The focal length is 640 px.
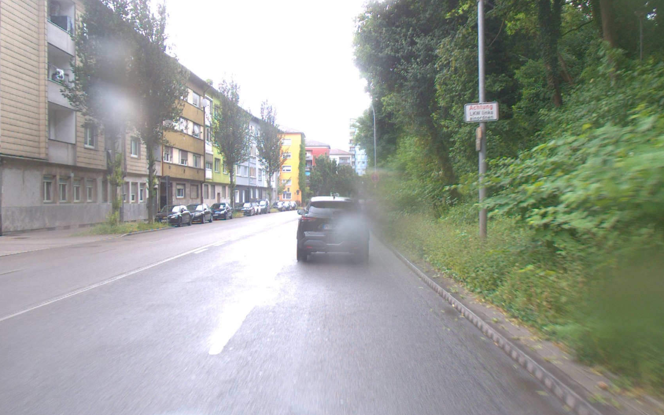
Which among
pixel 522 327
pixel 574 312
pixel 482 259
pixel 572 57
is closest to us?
pixel 574 312

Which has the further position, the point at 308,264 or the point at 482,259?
the point at 308,264

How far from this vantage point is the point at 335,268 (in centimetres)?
1474

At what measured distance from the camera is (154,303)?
9.61 meters

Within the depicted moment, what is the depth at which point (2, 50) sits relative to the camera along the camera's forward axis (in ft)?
94.7

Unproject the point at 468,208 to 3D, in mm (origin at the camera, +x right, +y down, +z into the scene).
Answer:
(5309, 29, 24565)

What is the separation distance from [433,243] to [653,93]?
525 cm

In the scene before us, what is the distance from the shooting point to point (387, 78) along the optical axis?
2548 cm

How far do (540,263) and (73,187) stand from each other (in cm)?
3304

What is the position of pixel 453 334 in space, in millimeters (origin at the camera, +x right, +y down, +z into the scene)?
(1443, 1441, 7558)

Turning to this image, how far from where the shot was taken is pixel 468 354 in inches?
258

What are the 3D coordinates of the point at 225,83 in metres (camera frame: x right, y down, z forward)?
(-10.48, -11.61, 62.67)

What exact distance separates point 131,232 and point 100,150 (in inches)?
389

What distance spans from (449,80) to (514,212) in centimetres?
1399

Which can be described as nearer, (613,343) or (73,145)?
(613,343)

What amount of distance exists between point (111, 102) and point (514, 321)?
2752 cm

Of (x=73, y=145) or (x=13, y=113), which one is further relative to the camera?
(x=73, y=145)

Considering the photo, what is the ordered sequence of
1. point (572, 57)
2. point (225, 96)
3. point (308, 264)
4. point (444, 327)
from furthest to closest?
point (225, 96), point (572, 57), point (308, 264), point (444, 327)

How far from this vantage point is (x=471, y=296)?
9703 mm

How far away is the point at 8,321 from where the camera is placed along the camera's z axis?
28.3 ft

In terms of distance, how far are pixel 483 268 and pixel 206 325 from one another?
4350 millimetres

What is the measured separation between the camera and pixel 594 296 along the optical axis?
5971 mm

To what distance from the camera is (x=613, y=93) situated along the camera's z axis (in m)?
15.3
